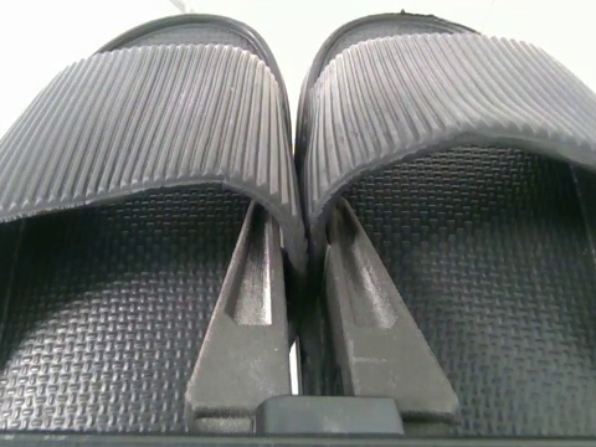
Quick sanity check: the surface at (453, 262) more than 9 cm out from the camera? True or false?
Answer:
True.
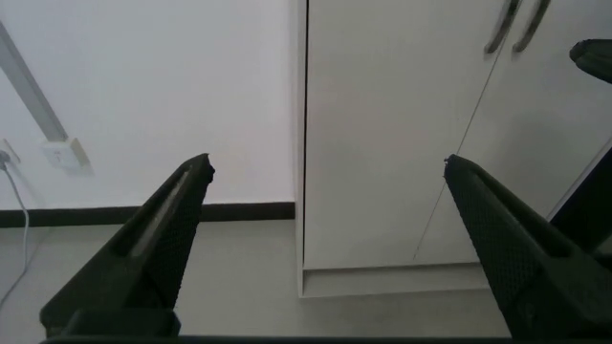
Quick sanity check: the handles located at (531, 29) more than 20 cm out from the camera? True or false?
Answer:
True.
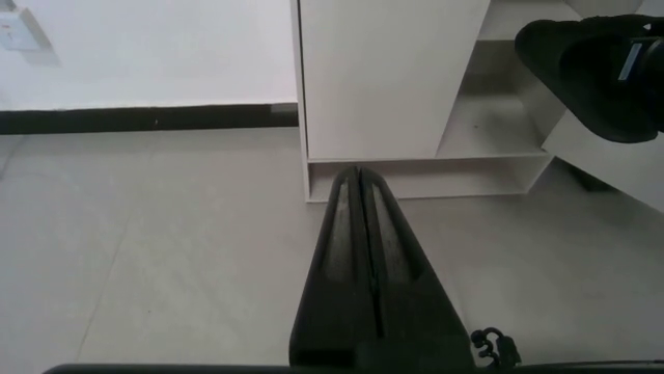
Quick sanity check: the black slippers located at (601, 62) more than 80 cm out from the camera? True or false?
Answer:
False.
